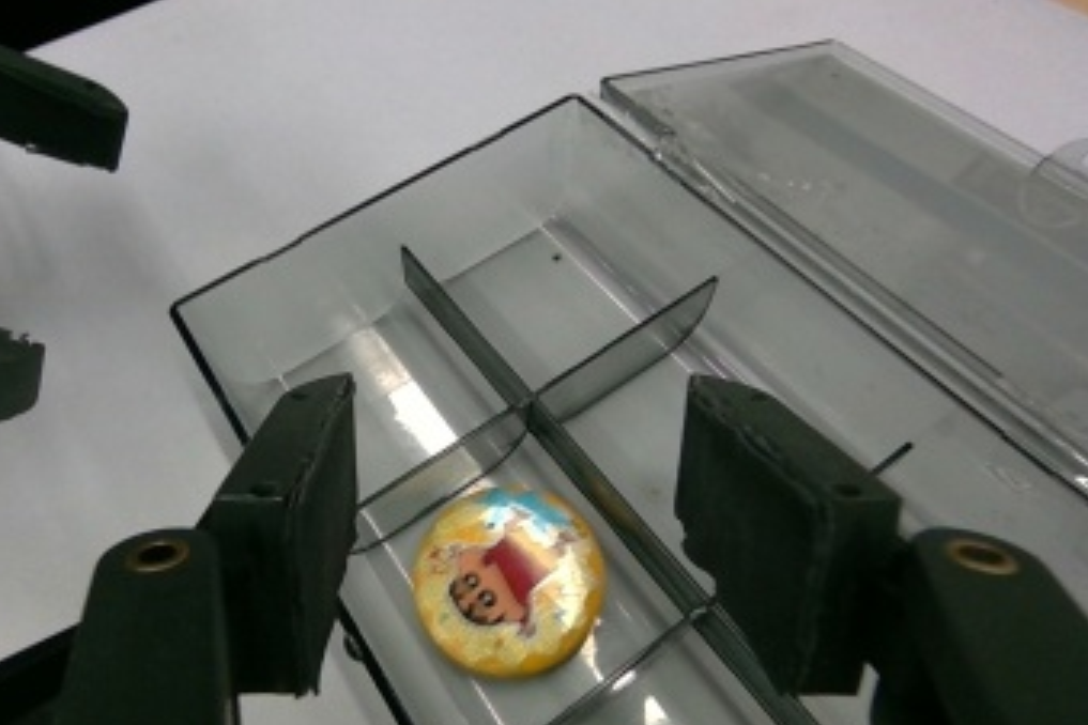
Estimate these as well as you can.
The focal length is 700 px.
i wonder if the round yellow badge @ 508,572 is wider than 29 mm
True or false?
True.
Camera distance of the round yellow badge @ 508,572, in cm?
The round yellow badge @ 508,572 is at a depth of 16.1 cm.
